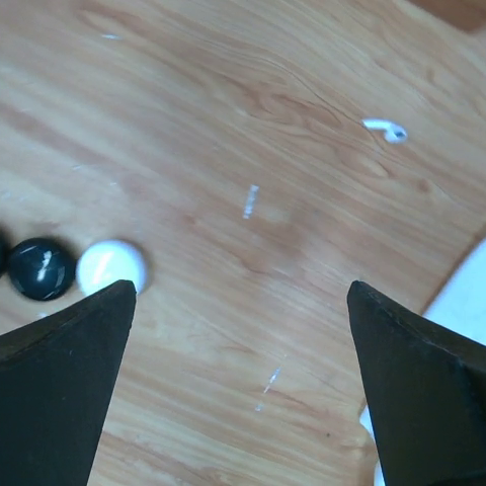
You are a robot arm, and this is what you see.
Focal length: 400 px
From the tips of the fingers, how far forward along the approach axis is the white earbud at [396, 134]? Approx. 16.7 cm.
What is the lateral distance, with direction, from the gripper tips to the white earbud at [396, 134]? Something like 10.9 cm to the right.
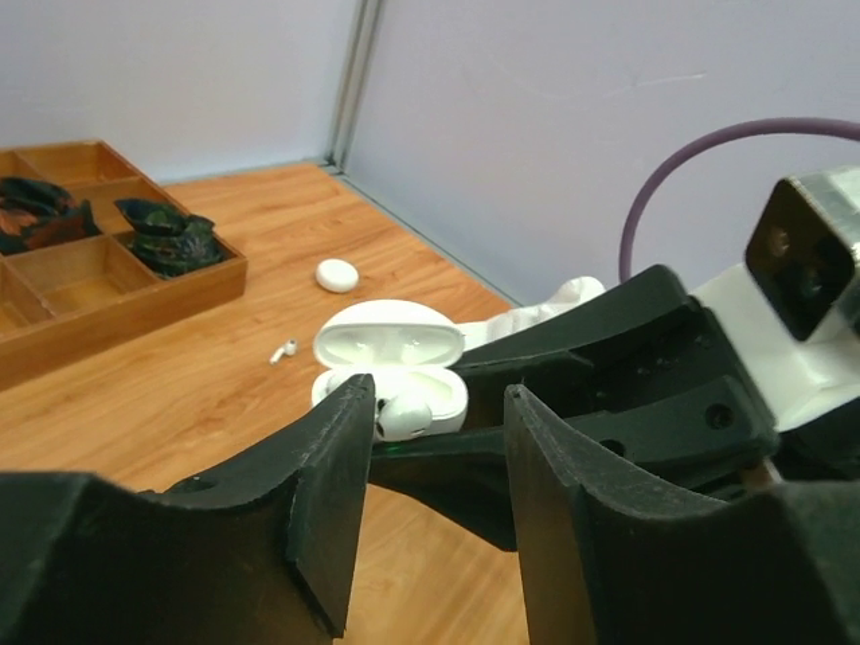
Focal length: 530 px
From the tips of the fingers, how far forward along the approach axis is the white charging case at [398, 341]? Approx. 1.9 cm.
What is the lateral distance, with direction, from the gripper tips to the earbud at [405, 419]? Something like 0.9 cm to the left.
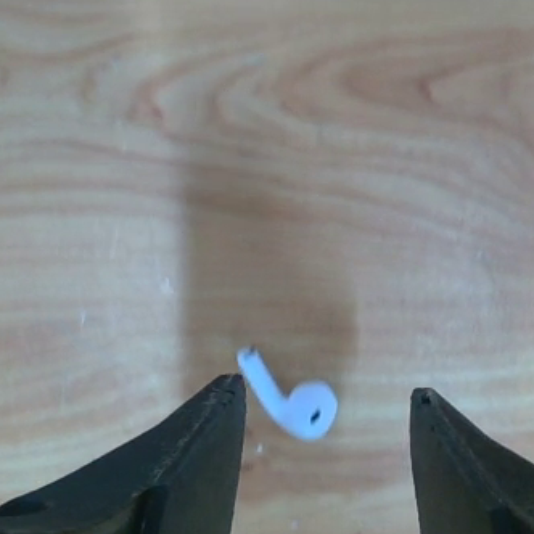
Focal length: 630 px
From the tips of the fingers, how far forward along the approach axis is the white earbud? Approx. 1.6 cm.
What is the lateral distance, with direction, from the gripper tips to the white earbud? Something like 0.5 cm to the left.
